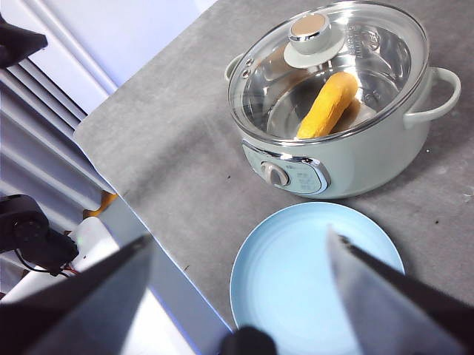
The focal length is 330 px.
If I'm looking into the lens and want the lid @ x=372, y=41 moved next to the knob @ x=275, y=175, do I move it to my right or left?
right
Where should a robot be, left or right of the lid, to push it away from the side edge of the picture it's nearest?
right
